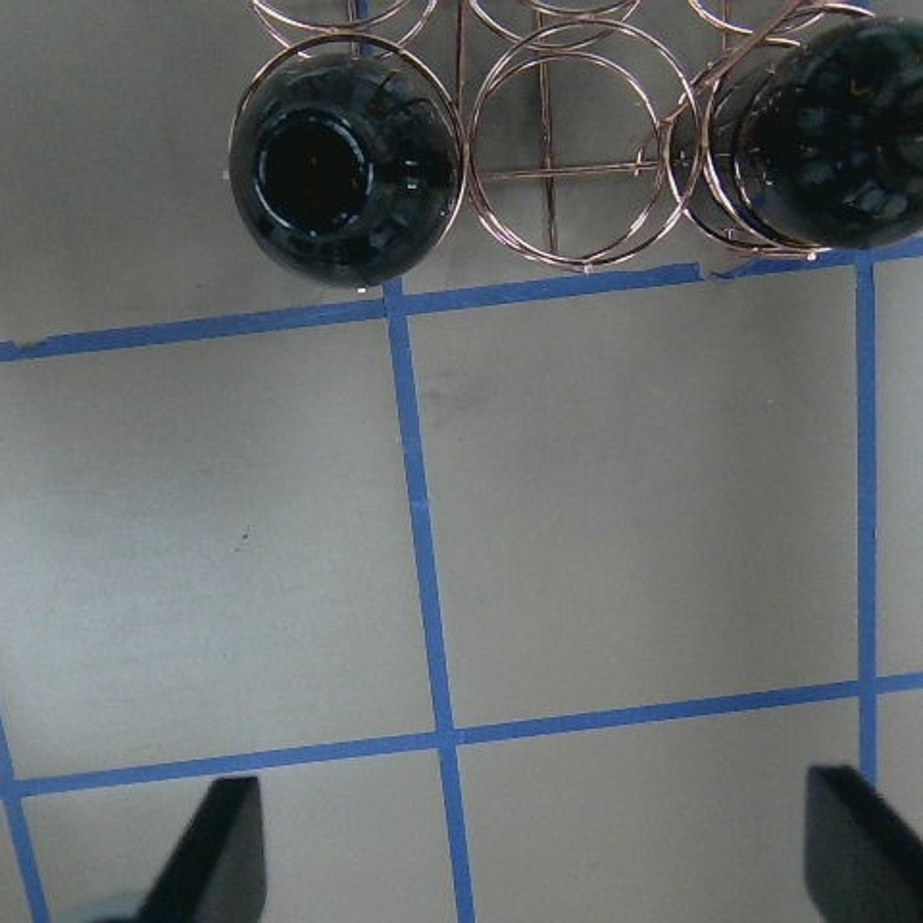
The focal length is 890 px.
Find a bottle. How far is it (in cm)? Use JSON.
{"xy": [345, 172], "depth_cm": 18.7}
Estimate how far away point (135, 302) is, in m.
0.439
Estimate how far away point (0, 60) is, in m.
0.412
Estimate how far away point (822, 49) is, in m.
0.278
